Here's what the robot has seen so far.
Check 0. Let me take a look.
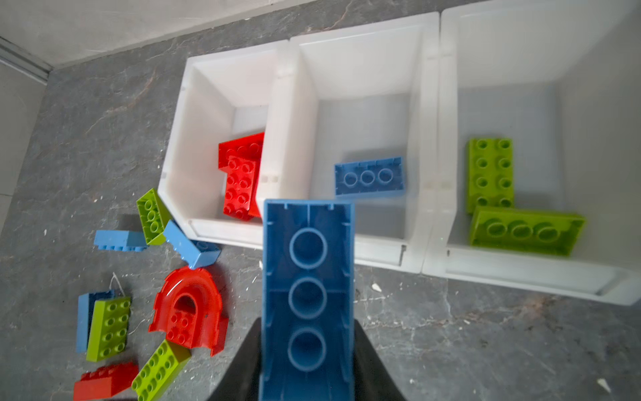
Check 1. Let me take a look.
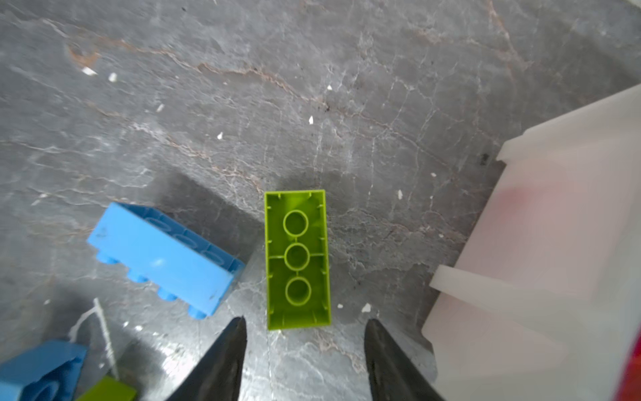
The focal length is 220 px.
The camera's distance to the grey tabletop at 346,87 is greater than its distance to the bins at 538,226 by 4.4 cm.
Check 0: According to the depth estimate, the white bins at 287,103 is 18.9 cm from the camera.
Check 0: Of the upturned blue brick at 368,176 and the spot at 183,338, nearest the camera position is the upturned blue brick at 368,176.
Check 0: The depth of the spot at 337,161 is 24.5 cm.
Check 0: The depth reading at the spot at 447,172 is 14.2 cm.
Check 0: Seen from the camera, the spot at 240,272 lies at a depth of 26.4 cm.
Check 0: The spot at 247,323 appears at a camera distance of 25.1 cm.
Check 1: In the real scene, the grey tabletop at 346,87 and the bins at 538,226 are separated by 12.3 cm, point to point.
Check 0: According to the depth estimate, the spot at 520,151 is 19.5 cm from the camera.
